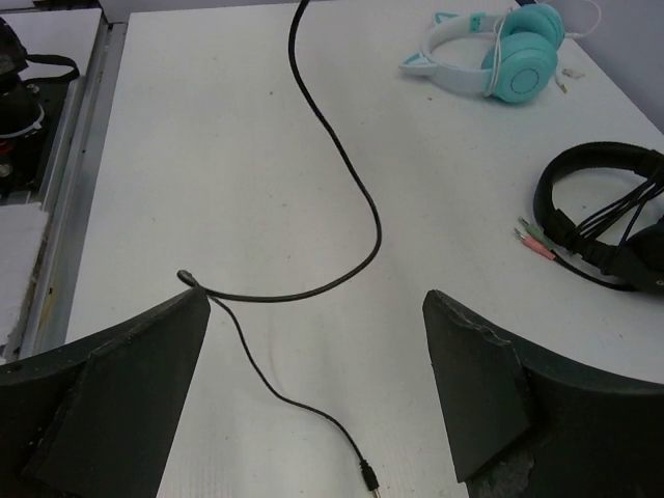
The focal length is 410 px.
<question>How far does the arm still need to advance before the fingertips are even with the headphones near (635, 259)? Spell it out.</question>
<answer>fourteen centimetres</answer>
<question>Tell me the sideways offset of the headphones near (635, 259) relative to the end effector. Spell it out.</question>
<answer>right: twenty-seven centimetres</answer>
